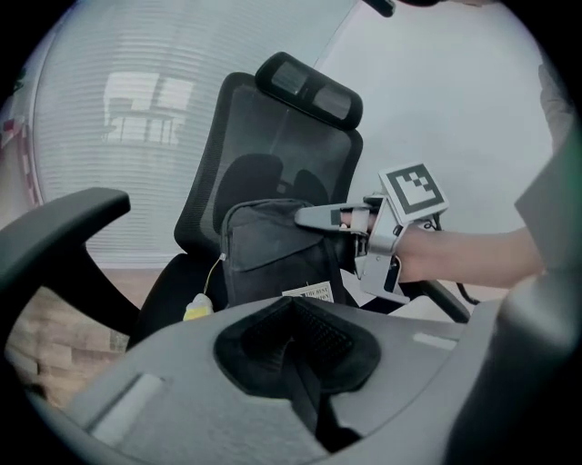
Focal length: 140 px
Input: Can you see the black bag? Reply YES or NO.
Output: YES.
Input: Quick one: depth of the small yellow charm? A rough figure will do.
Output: 18 cm.
